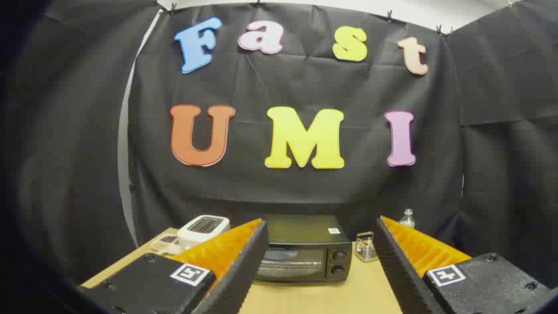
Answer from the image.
How far does the surface at (435,28) lie from the point of view of this shot? (Unit: inches)
Answer:
About 34 in.
Estimate the distance that separates the surface at (353,28) and the surface at (410,253). (Unit: inches)
Answer:
About 49 in.
Between the surface at (403,175) and the surface at (282,0), what's the distance? (Unit: inches)
Answer:
About 51 in.
